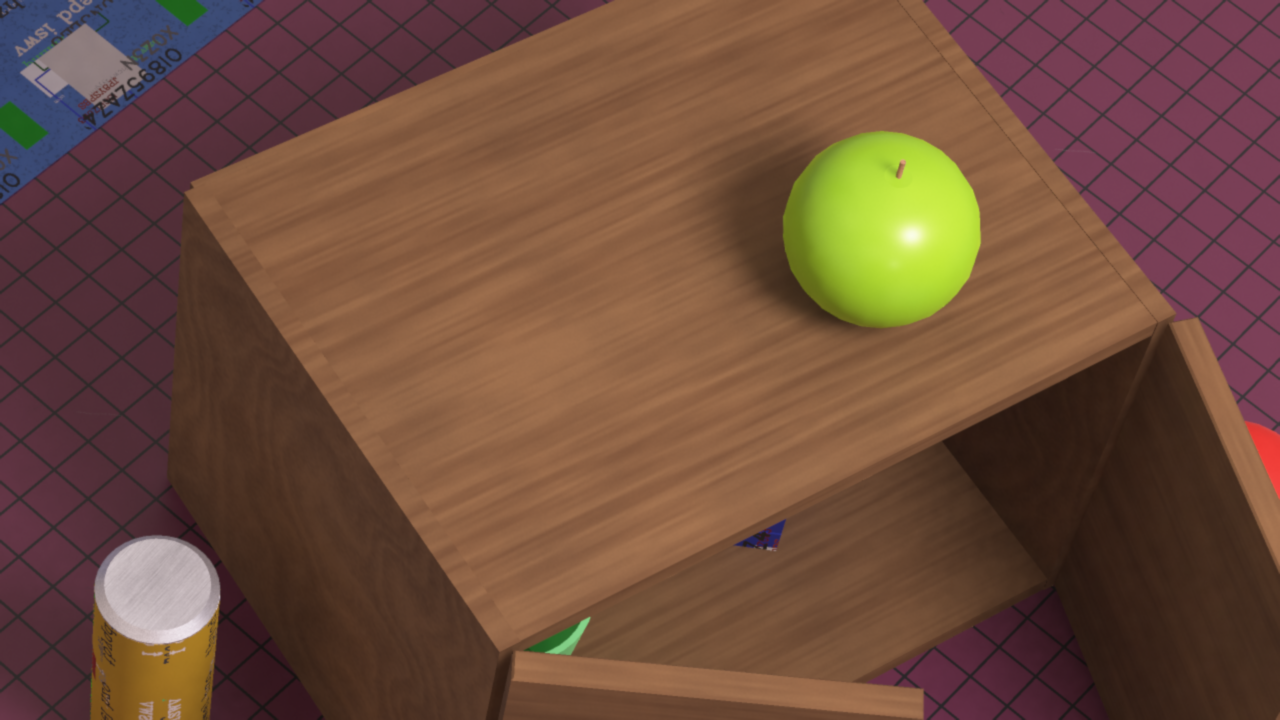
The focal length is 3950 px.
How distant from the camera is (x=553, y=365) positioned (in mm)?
1646

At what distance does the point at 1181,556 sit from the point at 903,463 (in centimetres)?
20.8

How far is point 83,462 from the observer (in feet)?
6.096

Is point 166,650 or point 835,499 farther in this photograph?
point 835,499

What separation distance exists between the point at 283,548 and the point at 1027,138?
376 mm

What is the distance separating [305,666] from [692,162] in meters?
0.296

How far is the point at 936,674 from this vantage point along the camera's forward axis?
73.04 inches

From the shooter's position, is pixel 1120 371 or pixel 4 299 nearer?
pixel 1120 371

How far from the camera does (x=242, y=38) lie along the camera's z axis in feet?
6.589

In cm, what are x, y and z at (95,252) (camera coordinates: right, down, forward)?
(-26.5, -5.2, 192.4)

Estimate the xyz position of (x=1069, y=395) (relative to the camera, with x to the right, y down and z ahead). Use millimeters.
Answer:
(195, 16, 1791)

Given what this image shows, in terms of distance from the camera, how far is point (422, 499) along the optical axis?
160.1 centimetres

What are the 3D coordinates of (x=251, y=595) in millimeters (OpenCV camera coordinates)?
(-179, 108, 1820)

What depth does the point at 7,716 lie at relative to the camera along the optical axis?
5.839 ft

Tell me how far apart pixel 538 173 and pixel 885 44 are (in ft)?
0.581

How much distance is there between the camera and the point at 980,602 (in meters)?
1.869

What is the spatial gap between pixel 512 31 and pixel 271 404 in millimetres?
407

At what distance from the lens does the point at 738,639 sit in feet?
6.037

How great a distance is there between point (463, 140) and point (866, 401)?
21.0 cm

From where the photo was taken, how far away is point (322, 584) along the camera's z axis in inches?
67.89

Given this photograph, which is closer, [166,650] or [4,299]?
[166,650]
